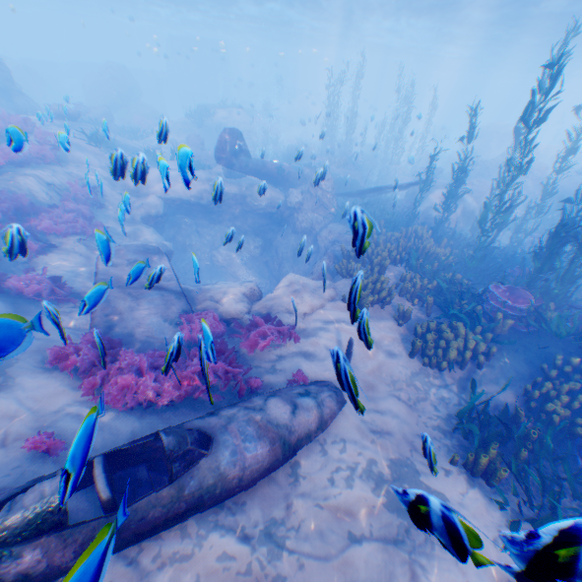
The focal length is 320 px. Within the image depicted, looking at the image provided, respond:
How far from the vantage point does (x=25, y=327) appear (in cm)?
284

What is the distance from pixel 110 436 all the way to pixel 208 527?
2.10 metres

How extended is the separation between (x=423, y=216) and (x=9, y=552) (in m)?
17.5

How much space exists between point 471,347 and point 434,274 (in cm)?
316

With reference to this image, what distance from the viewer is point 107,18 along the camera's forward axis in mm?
54794

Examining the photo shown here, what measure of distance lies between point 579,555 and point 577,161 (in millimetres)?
39610

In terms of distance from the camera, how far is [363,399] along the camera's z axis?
6595 millimetres

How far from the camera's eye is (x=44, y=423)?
4957 millimetres

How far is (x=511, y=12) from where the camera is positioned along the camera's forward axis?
78.6 feet

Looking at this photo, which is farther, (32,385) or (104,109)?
(104,109)

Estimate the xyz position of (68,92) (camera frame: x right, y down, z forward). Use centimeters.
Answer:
(-3134, -2799, 4474)

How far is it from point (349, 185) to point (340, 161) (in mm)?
3826

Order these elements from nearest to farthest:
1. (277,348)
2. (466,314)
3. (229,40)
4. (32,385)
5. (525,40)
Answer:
(32,385) < (277,348) < (466,314) < (525,40) < (229,40)

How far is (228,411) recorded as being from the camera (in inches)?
206

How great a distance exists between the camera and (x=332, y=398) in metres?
6.29

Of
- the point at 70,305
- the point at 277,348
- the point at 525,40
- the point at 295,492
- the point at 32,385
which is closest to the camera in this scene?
the point at 295,492

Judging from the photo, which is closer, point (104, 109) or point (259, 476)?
point (259, 476)

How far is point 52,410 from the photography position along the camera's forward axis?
205 inches

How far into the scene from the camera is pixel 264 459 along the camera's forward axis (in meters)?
4.98

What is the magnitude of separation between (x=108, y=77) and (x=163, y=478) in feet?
135

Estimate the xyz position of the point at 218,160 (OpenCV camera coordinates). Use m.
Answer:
(-3.48, -6.25, 15.12)

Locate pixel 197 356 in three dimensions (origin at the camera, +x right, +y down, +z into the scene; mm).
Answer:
(-1914, 1359, 6474)

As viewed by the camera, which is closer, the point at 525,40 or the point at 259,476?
the point at 259,476
